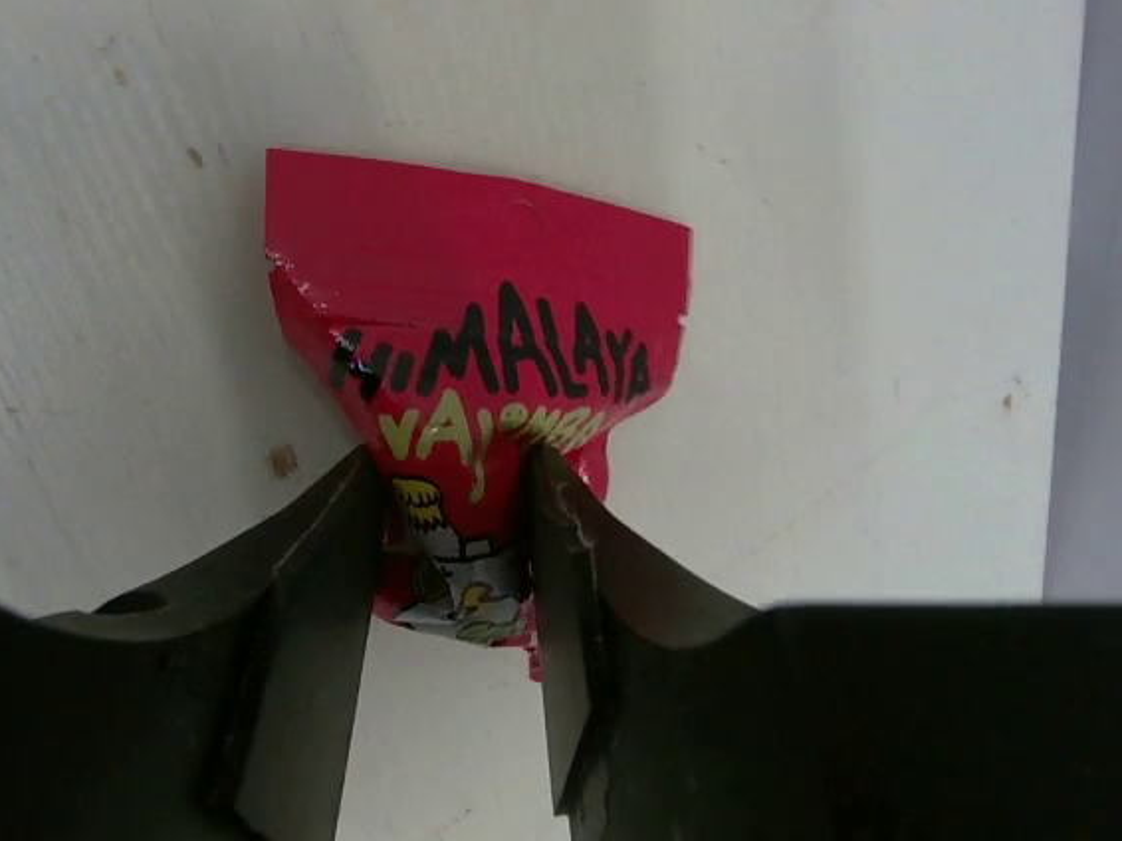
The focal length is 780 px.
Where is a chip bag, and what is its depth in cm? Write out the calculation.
Pixel: (480, 316)
Edges: (420, 629), (484, 177)
Size in pixels = sqrt((484 - 420)^2 + (629 - 177)^2) = 457 px
Real size: about 7.7 cm
Distance from the camera = focal length * real size / size in pixels = 780 * 7.7 / 457 = 13.1 cm
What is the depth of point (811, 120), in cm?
16.4
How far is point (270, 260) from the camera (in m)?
0.117
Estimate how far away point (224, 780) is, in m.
0.064
